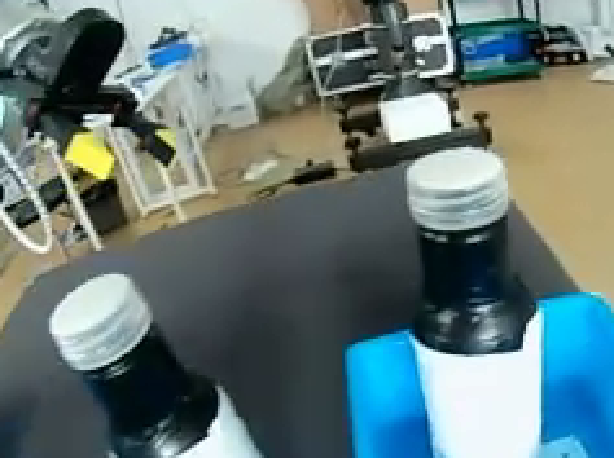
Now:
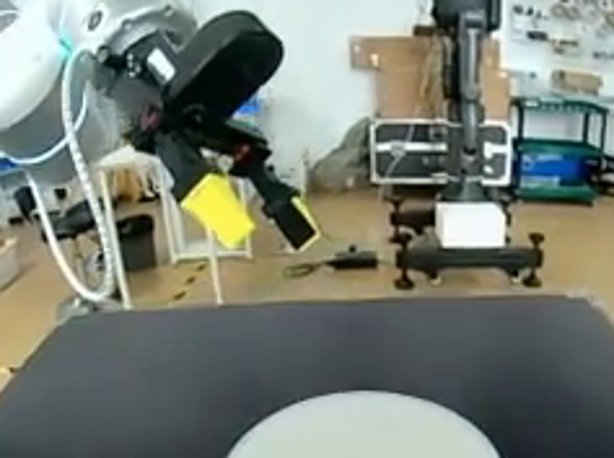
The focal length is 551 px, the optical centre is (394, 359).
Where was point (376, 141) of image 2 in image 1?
[315, 56]
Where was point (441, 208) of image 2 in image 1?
[384, 107]
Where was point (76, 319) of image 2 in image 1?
[40, 277]
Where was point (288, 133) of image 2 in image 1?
[230, 67]
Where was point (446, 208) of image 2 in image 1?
[389, 106]
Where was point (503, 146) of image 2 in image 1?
[440, 36]
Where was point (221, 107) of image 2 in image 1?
[90, 82]
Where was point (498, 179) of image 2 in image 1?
[440, 69]
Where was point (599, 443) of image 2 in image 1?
hidden
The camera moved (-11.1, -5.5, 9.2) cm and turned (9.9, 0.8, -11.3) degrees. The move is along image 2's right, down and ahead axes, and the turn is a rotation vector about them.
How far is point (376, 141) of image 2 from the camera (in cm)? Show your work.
Match in image 1: (315, 56)
Lens distortion: too large to triangulate
Depth by eye ~ 349.4 cm
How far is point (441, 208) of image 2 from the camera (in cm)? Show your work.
Match in image 1: (384, 107)
Lens distortion: too large to triangulate
Depth by eye ~ 243.9 cm
